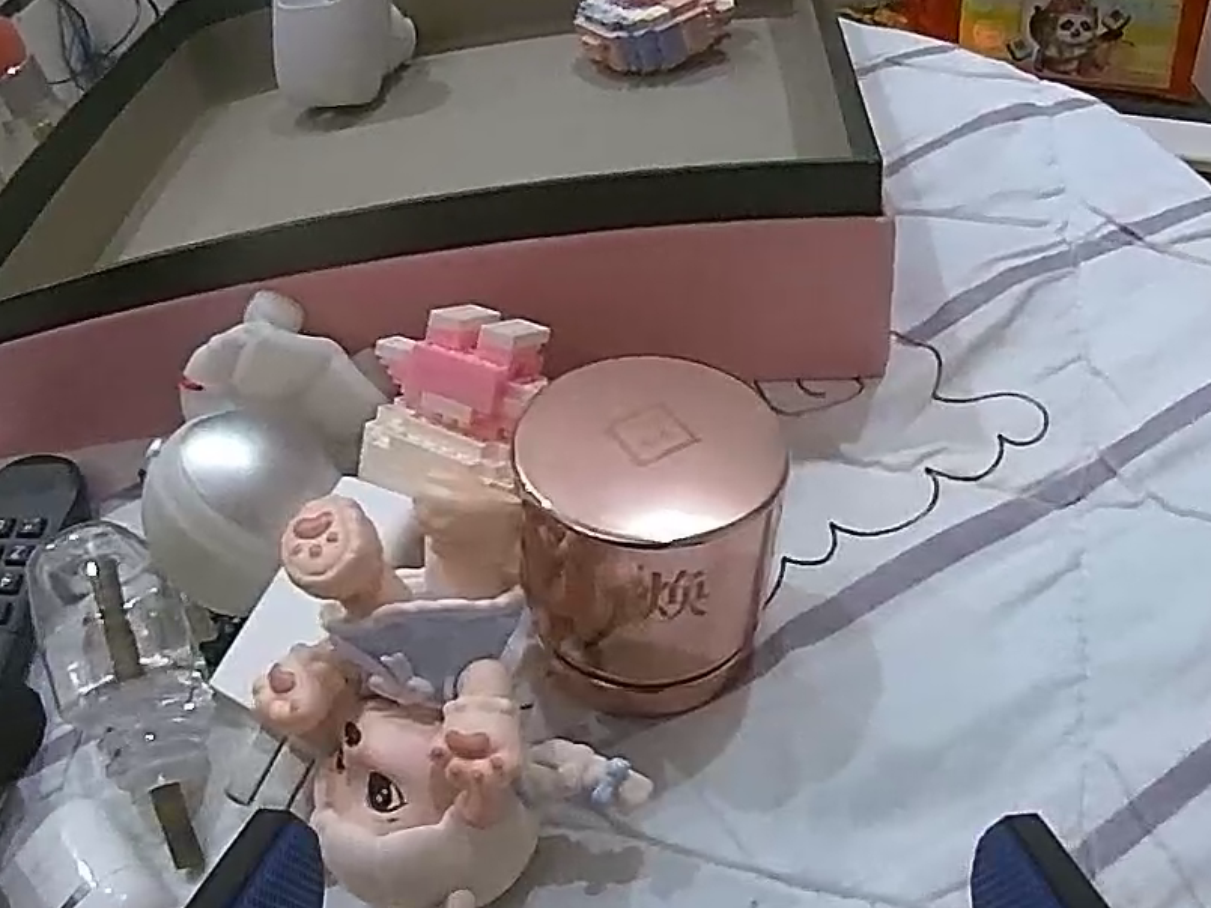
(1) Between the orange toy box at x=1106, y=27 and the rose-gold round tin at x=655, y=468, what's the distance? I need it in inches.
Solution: 38
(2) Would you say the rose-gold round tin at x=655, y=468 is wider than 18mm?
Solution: Yes.
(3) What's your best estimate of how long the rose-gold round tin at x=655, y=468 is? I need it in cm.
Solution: 6
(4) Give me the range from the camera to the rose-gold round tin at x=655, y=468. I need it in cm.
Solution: 15
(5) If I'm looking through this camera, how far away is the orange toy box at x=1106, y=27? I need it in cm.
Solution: 76
